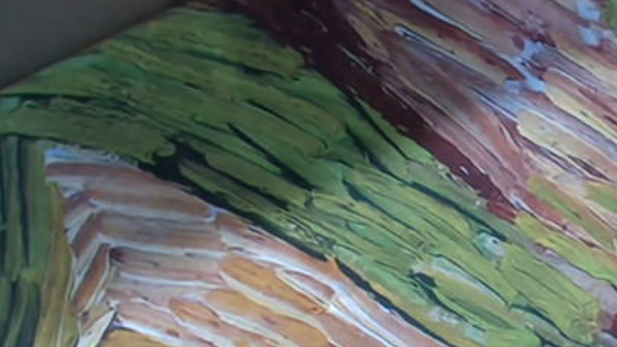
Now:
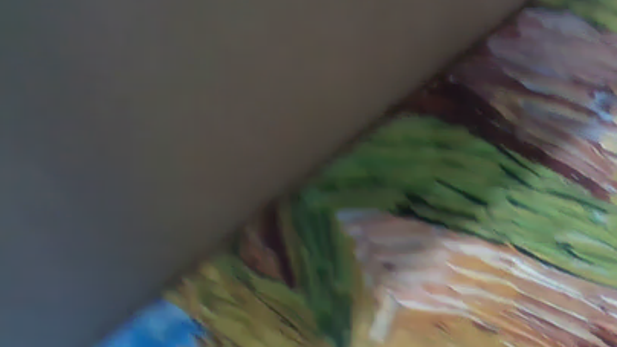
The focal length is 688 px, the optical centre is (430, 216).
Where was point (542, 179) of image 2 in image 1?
[411, 164]
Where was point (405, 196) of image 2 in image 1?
[170, 143]
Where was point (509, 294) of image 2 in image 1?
[313, 343]
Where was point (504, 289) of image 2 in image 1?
[307, 333]
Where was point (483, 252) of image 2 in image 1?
[284, 265]
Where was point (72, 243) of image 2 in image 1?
out of view
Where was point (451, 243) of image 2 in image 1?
[233, 239]
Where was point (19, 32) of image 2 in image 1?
out of view
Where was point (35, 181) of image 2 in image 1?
out of view
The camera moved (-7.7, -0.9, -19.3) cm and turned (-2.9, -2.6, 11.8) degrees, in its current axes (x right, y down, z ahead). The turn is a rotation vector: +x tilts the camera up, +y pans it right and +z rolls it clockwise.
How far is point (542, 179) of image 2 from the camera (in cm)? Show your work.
Match in image 1: (411, 164)
Lens distortion: small
Without the rotation = (411, 164) rotated by (2.9, 2.6, -11.8) degrees = (428, 131)
Disparity in x = 428 - 542 = -114 px
Pixels from centre = 428 - 430 = -2 px
Depth = (focal length * move right - pixels from centre * move ahead) / disparity = (688 * (-7.7) - (-2) * (-19.3)) / (-114) = (-5297.6 - 38.6) / (-114) = -5336.2 / (-114) = 46.8 cm
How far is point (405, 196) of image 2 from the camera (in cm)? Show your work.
Match in image 1: (170, 143)
Lens distortion: small
Without the rotation = (170, 143) rotated by (2.9, 2.6, -11.8) degrees = (191, 160)
Disparity in x = 191 - 405 = -214 px
Pixels from centre = 191 - 430 = -239 px
Depth = (focal length * move right - pixels from centre * move ahead) / disparity = (688 * (-7.7) - (-239) * (-19.3)) / (-214) = (-5297.6 - 4612.7) / (-214) = -9910.3 / (-214) = 46.3 cm
